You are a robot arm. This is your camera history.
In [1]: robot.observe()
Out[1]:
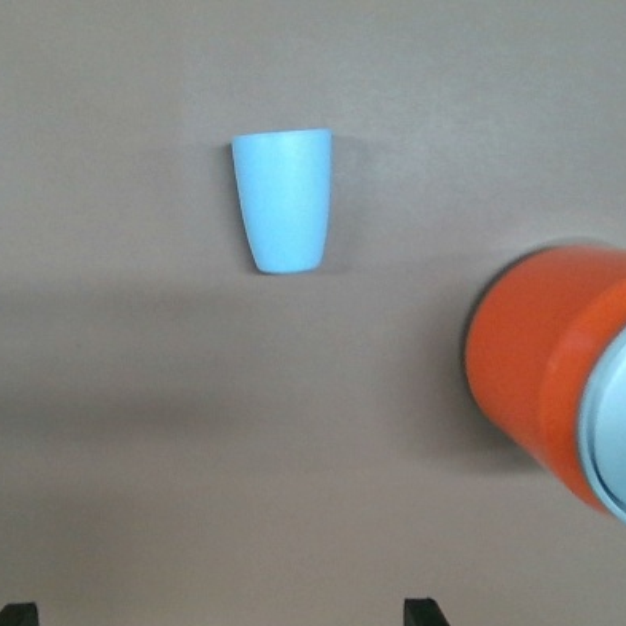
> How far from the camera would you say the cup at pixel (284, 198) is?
0.464 meters
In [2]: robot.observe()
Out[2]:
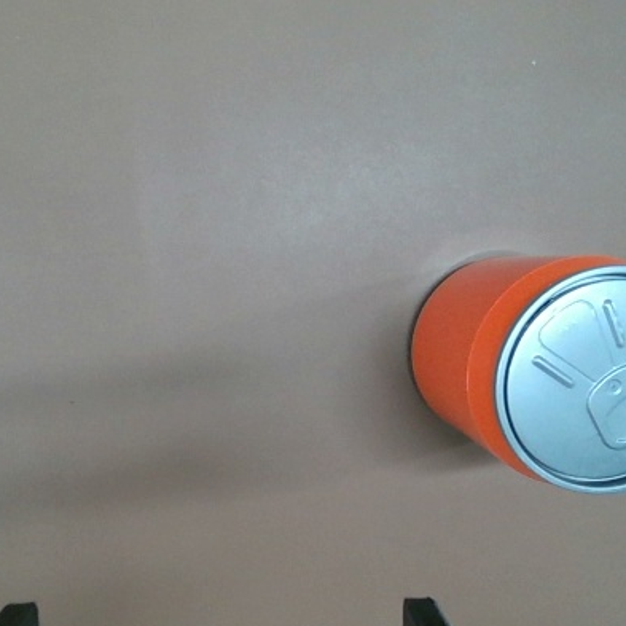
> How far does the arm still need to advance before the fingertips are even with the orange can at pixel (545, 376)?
0.272 meters
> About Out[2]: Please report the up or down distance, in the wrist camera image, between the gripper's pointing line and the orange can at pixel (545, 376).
0.034 meters up
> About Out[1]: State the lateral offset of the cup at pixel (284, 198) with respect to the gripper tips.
0.029 meters to the right
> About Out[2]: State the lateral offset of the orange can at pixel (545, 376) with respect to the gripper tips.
0.212 meters to the right
